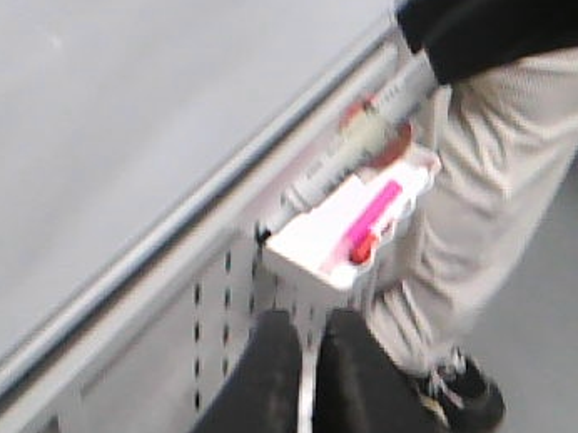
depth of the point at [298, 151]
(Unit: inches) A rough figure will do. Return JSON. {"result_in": 26}
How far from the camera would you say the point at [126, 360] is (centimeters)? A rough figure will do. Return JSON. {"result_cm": 56}
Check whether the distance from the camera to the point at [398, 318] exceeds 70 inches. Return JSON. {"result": false}
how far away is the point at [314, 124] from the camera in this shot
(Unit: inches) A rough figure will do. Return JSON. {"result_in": 27}
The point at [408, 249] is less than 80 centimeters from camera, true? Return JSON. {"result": false}
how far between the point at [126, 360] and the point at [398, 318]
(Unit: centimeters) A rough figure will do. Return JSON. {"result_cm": 68}
